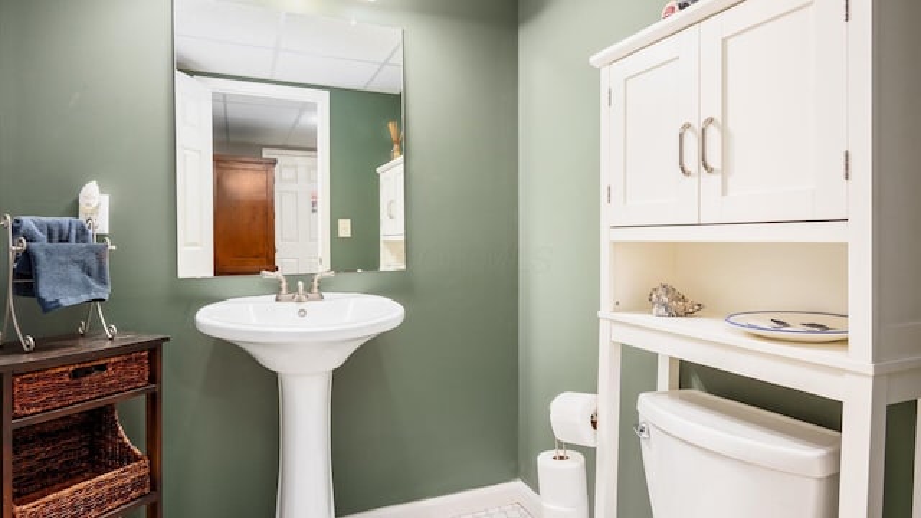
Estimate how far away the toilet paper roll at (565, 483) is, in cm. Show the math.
Edge pixels: (562, 450), (562, 516)
Real size ~ 20.1 cm
Apparent size = 516 - 450 = 66 px
Focal length ~ 550 px
Depth = focal length * real size / apparent size = 550 * 20.1 / 66 = 167.5 cm
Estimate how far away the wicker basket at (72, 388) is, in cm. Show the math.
Edge pixels: (11, 397), (149, 368)
Real size ~ 37.6 cm
Apparent size = sqrt((149 - 11)**2 + (397 - 368)**2) = 141 px
Depth = focal length * real size / apparent size = 550 * 37.6 / 141 = 146.7 cm
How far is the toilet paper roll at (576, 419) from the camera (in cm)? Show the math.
Edge pixels: (573, 391), (573, 445)
Real size ~ 16.4 cm
Apparent size = 445 - 391 = 54 px
Depth = focal length * real size / apparent size = 550 * 16.4 / 54 = 167.0 cm
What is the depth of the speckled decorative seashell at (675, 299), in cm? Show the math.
Edge pixels: (649, 301), (702, 304)
Real size ~ 14.4 cm
Apparent size = sqrt((702 - 649)**2 + (304 - 301)**2) = 53 px
Depth = focal length * real size / apparent size = 550 * 14.4 / 53 = 149.4 cm
